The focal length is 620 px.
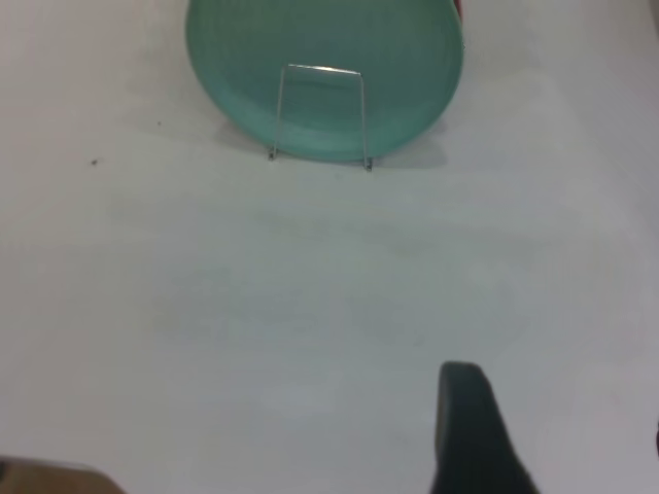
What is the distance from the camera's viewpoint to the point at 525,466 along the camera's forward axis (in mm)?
416

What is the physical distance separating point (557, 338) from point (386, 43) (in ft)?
0.871

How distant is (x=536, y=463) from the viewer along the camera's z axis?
0.417m

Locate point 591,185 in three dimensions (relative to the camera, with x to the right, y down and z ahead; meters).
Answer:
(0.227, -0.057, 0.537)

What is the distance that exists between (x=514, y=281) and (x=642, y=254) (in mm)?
109

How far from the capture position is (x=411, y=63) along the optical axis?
0.511 m

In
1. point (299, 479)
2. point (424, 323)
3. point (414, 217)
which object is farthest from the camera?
point (414, 217)

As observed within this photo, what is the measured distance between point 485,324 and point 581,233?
0.121 metres

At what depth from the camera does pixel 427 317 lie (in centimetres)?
46.8

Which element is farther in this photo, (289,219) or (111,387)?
(289,219)

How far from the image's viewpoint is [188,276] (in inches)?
18.89

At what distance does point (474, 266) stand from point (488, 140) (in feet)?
0.433

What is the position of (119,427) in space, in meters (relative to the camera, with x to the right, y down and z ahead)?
(-0.136, 0.117, 0.420)

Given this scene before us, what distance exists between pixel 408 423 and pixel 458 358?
0.203 ft

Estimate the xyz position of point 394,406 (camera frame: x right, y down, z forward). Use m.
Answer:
(0.049, 0.106, 0.433)

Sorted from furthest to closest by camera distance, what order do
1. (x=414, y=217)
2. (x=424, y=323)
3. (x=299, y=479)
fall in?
(x=414, y=217), (x=424, y=323), (x=299, y=479)

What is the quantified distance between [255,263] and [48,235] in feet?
0.538

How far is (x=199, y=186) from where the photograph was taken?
52.3cm

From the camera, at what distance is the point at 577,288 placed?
48.5 cm

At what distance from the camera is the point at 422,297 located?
477 mm

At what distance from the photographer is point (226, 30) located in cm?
51.1

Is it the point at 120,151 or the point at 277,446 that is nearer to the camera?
the point at 277,446

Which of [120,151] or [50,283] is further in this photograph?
[120,151]
